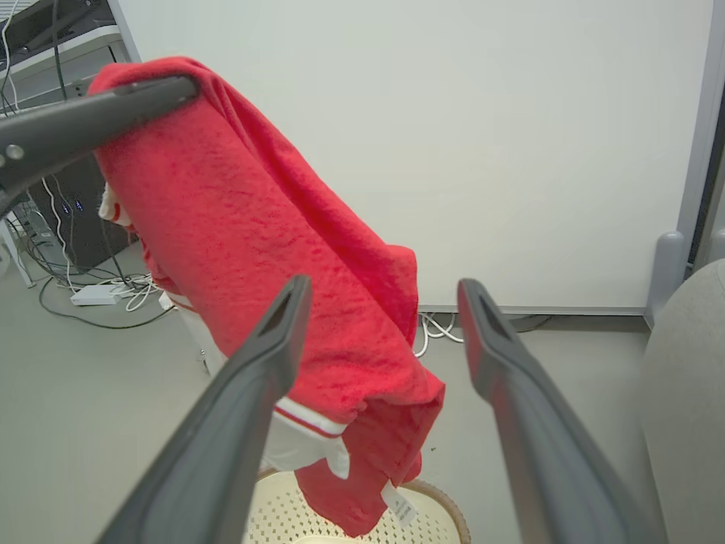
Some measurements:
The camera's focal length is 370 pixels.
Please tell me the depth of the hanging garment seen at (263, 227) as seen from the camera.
Around 0.160 meters.
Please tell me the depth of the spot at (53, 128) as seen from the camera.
Around 0.124 meters.
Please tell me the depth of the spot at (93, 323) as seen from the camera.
Around 1.265 meters.
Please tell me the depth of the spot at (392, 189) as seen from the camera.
Around 0.710 meters.
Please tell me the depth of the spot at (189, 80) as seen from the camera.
Around 0.146 meters.
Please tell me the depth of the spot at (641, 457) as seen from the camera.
Around 0.515 meters.
